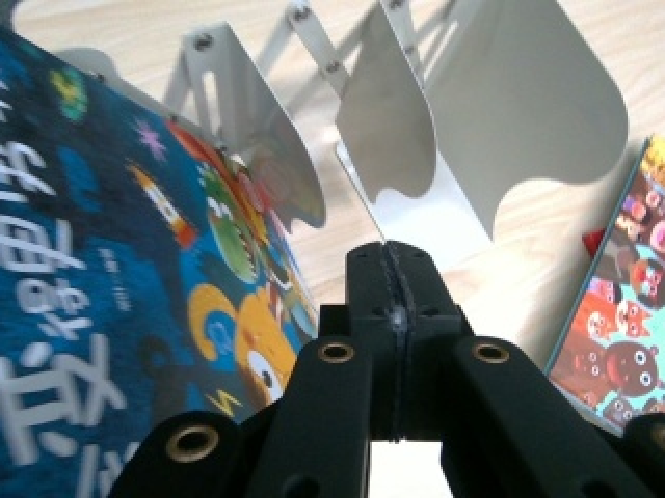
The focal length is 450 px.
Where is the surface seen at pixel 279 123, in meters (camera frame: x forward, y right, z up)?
(0.245, -0.028, 0.068)

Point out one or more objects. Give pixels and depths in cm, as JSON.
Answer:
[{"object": "blue book", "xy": [38, 258], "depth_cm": 12.4}]

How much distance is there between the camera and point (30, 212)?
0.423 feet

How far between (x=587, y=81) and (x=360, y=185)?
0.593 feet

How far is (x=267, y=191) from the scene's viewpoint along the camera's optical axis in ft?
1.08

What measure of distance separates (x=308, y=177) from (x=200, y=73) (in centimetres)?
7.7

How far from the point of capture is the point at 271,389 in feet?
0.71

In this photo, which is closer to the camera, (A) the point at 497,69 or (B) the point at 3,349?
(B) the point at 3,349

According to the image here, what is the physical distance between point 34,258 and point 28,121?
5.1 cm

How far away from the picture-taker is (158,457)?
52 mm

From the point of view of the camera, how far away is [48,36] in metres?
0.37

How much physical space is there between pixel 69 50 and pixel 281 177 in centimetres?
13.1

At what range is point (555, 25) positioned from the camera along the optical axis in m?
0.24

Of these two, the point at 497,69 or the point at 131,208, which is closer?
the point at 131,208

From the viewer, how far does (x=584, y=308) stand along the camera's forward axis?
1.131 feet

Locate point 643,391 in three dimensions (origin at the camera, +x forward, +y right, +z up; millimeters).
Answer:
(332, 235, -108)

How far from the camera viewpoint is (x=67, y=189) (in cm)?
14.7

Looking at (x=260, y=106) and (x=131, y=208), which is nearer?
(x=131, y=208)
